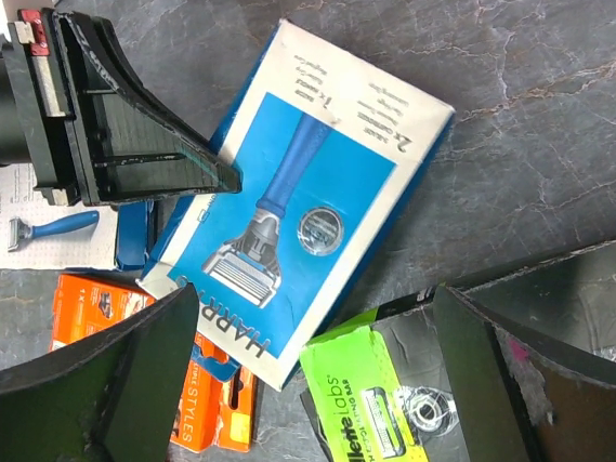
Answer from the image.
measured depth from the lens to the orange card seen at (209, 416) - 30 centimetres.
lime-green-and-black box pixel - (371, 426)
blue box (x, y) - (312, 193)
